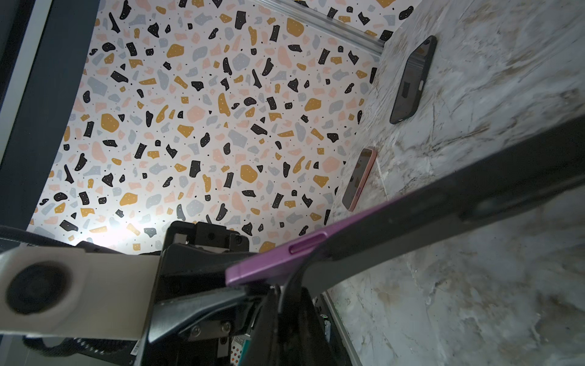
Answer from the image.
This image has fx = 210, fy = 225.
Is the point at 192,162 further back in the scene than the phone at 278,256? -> Yes.
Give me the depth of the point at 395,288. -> The point at 395,288 sits about 28.4 cm away.
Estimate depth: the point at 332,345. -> I'd say 37.7 cm.
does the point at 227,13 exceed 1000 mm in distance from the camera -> No.
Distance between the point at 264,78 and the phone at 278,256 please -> The distance is about 73.4 cm.
